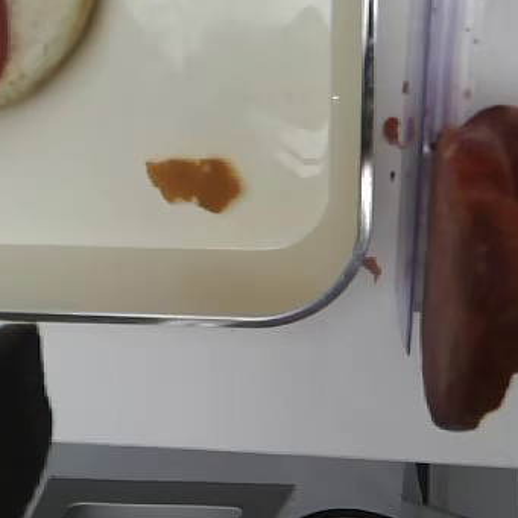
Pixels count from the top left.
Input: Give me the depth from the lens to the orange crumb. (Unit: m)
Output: Maybe 0.204 meters.
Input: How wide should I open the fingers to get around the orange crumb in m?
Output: About 0.012 meters.
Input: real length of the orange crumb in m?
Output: I'd say 0.024 meters.
